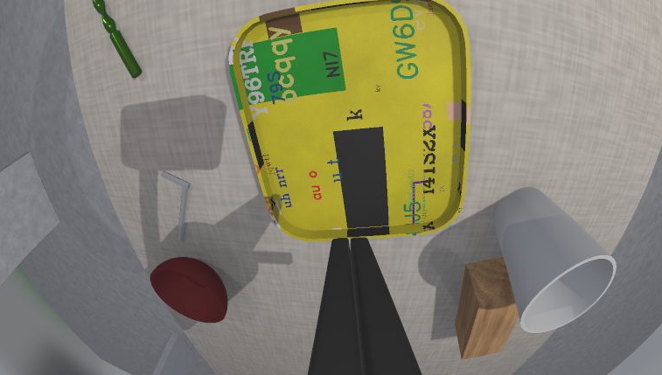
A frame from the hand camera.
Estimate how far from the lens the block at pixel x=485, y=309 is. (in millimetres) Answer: 214 millimetres
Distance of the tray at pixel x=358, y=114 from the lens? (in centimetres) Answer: 19.0 centimetres
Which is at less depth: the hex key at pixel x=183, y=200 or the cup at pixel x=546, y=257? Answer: the cup
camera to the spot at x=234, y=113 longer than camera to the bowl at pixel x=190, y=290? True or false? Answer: false
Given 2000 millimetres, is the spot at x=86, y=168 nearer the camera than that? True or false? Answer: true
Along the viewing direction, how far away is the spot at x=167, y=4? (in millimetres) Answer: 157 millimetres
